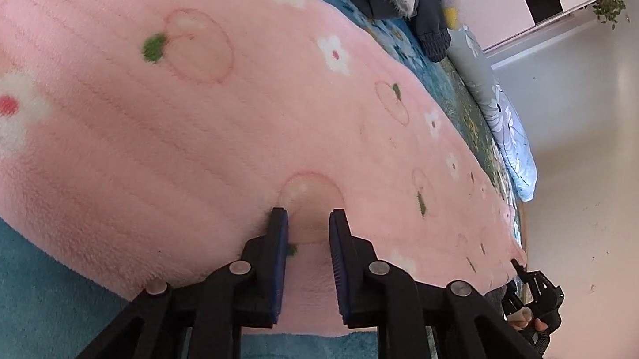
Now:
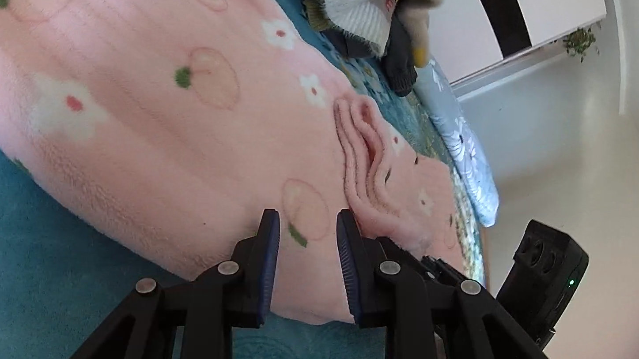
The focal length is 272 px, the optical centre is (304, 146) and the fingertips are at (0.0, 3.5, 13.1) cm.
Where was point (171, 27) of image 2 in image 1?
out of view
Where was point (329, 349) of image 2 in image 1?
out of view
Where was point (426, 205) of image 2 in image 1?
[461, 183]
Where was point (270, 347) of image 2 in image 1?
out of view
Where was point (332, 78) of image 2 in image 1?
[357, 41]
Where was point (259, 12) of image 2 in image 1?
out of view
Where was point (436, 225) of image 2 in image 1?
[471, 204]
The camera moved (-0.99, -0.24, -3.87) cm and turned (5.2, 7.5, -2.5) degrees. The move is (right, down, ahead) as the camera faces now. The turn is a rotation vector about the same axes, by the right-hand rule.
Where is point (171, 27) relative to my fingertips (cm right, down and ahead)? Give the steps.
Same point in image 1: out of view, so can't triangulate
Estimated depth ≈ 13.0 cm
Right of the camera ≈ -7.6 cm
Down from the camera ≈ -6.8 cm
Offset = (right, down, depth) - fingertips = (-7.6, -6.8, 13.0) - (0.0, 3.5, 13.1) = (-7.6, -10.3, -0.1) cm
Between the fingers? no
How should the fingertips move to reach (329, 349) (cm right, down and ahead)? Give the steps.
Same point in image 1: out of view, so can't triangulate
Estimated depth ≈ 15.7 cm
Right of the camera ≈ 1.8 cm
Down from the camera ≈ 14.8 cm
Offset = (right, down, depth) - fingertips = (1.8, 14.8, 15.7) - (0.0, 3.5, 13.1) = (1.8, 11.3, 2.6) cm
Between the fingers? no
